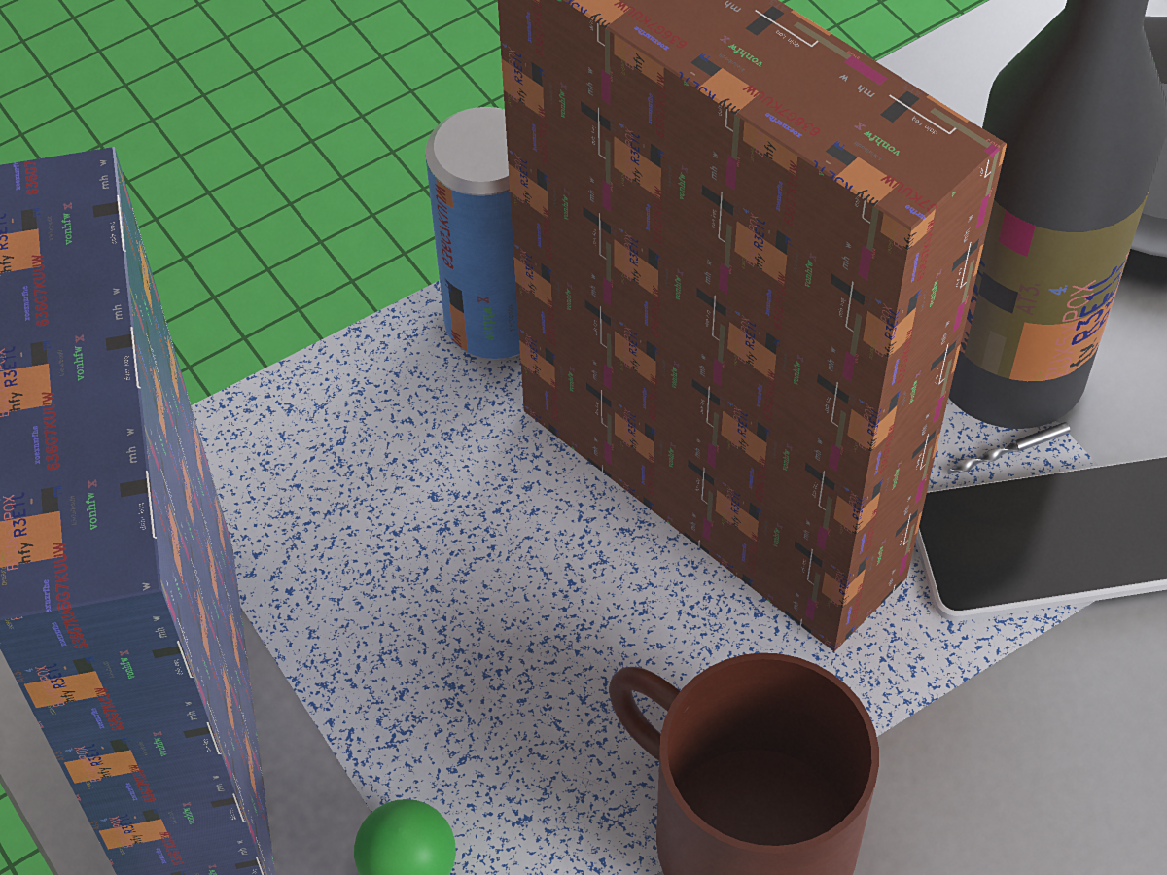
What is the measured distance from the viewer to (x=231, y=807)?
788mm

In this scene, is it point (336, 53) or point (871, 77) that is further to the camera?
point (336, 53)

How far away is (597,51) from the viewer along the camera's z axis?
77.3 cm

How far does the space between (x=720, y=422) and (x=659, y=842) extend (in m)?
0.179

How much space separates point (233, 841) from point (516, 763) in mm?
156

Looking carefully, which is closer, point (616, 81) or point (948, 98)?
point (616, 81)

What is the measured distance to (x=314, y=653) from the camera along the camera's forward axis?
0.957 metres

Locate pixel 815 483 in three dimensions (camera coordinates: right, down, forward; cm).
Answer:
(9.6, 1.9, 86.5)

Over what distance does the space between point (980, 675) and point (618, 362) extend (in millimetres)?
218

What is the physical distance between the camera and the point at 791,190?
0.740m

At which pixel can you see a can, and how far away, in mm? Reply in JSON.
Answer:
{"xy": [475, 231], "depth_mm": 962}

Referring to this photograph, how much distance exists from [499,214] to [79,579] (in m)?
0.352

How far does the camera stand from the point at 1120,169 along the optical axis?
868mm

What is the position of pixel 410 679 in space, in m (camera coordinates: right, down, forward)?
(-0.078, 0.110, 0.950)

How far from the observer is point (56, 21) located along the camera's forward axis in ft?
6.705

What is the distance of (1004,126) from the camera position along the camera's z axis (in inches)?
34.57

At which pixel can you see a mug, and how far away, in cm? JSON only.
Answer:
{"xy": [756, 766], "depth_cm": 91.9}

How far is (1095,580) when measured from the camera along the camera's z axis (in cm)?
96.4

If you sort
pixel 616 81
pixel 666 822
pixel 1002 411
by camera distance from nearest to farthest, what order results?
pixel 616 81, pixel 666 822, pixel 1002 411
